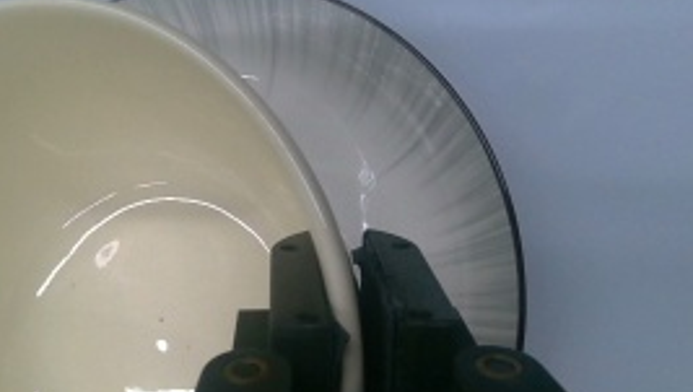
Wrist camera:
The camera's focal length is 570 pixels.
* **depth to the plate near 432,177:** 0.16 m
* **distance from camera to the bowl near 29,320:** 0.16 m
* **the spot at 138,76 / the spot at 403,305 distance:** 0.07 m
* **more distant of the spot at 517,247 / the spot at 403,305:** The spot at 517,247
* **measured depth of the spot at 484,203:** 0.14 m
